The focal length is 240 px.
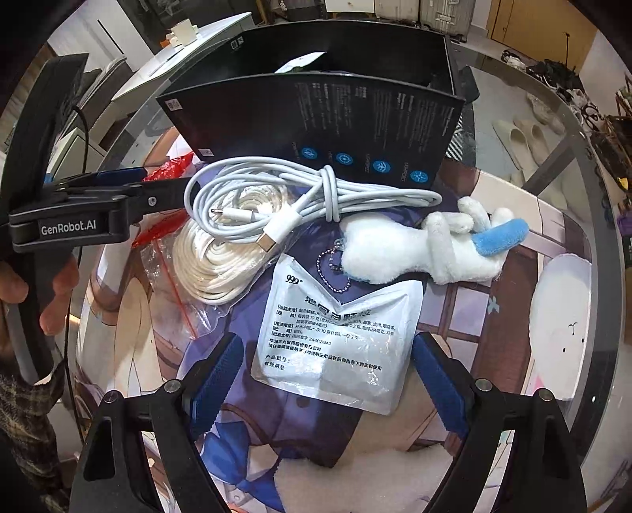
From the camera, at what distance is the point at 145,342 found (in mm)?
136

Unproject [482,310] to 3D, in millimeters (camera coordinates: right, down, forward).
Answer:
(89, 21, 118)

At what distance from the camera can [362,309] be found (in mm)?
111

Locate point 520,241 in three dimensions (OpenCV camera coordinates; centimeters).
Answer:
(9.5, -1.6, 9.2)

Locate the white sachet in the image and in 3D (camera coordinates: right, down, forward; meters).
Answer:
(336, 336), at (0.004, 0.030, 0.114)

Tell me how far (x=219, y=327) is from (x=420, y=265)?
0.12 metres

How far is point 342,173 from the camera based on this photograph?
13.9 cm

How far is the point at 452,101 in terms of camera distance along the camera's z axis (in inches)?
2.70

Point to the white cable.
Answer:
[277, 197]

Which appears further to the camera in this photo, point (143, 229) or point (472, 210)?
point (143, 229)

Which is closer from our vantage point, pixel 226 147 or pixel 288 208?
pixel 288 208

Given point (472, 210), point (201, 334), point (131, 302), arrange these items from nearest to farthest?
point (472, 210) < point (201, 334) < point (131, 302)

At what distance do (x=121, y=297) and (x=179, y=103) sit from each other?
6.19 inches

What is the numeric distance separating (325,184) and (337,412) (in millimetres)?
115

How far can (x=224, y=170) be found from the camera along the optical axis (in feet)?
0.35

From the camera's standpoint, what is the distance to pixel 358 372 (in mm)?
109

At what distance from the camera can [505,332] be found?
0.11 meters

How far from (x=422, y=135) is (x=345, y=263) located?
73 mm

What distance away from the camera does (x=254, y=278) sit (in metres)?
0.13
